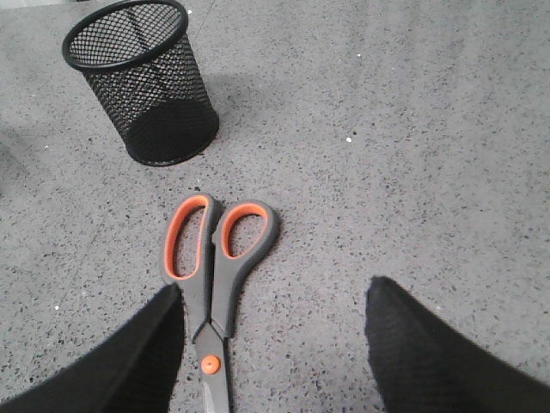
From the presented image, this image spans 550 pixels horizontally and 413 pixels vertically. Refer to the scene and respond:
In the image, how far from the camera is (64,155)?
1.232ft

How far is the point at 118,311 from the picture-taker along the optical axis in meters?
0.266

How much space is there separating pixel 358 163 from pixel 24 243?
25.5 cm

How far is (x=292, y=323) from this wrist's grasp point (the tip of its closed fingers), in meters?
0.131

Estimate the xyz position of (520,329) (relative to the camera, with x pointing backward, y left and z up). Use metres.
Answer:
(-0.218, -0.125, -0.068)

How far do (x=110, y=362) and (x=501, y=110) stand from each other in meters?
0.325

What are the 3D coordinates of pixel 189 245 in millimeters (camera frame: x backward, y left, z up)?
(-289, 61, -33)

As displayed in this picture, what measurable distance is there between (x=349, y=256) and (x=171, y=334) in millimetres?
178

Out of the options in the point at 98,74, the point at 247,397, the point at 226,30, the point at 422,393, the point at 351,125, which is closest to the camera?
the point at 422,393

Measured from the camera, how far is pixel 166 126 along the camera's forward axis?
32.1 cm

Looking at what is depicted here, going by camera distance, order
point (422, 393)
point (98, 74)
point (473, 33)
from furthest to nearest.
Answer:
point (473, 33)
point (98, 74)
point (422, 393)

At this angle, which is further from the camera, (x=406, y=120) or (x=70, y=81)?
(x=70, y=81)

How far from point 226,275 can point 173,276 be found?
0.114 ft

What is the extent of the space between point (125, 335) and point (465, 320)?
19.6 cm

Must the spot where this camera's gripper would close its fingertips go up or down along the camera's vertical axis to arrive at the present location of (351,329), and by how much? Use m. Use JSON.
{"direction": "down", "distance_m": 0.041}

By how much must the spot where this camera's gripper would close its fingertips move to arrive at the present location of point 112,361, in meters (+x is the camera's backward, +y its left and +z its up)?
(0.041, 0.030, 0.002)

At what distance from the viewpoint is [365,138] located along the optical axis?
324 mm

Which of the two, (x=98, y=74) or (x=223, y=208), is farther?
(x=223, y=208)

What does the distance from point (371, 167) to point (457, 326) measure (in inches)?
4.85

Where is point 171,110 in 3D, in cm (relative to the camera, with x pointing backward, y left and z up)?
(-31.4, 7.9, 6.5)

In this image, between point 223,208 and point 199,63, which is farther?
point 199,63

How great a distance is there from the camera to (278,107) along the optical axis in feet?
1.203

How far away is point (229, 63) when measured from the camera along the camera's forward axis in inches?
16.75

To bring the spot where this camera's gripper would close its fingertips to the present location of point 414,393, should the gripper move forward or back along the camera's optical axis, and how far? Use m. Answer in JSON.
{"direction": "back", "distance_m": 0.034}

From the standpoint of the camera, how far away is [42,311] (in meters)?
0.276

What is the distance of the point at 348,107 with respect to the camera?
0.350 meters

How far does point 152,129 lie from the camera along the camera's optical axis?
320 millimetres
